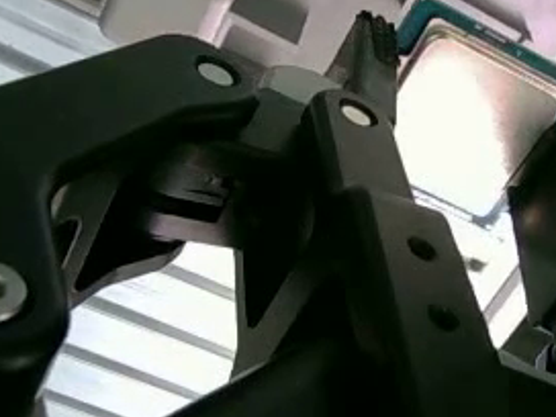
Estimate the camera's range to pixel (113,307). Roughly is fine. About 47 centimetres.
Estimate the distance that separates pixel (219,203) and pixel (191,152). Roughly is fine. 1 centimetre
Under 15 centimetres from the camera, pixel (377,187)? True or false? True.
